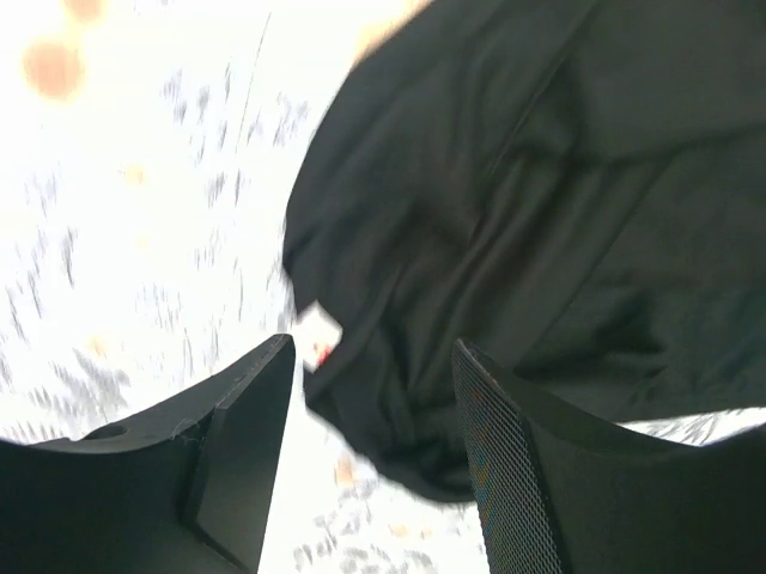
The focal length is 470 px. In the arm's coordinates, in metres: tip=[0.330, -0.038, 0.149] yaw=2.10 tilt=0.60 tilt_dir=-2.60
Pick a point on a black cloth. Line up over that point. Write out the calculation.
Black cloth: pixel (535, 168)
Going straight down, the gripper lands at: (374, 260)
Offset right in the image ≈ 0.091 m
Offset up in the image ≈ 0.053 m
Image right, in the arm's axes = (cos(yaw), sin(yaw)) = (cos(2.10), sin(2.10)) = (-0.505, 0.863)
Image up, in the arm's axes = (-sin(yaw), cos(yaw)) = (-0.863, -0.505)
Move = offset right * image right + offset up * image up = 0.091 * (-0.505, 0.863) + 0.053 * (-0.863, -0.505) = (-0.092, 0.052) m
Target = tip + move = (0.330, -0.038) + (-0.092, 0.052) = (0.238, 0.014) m
Length of the move = sqrt((-0.092)^2 + 0.052^2) = 0.106 m
Lined up already (within 0.02 m)? 0.106 >= 0.02, so no
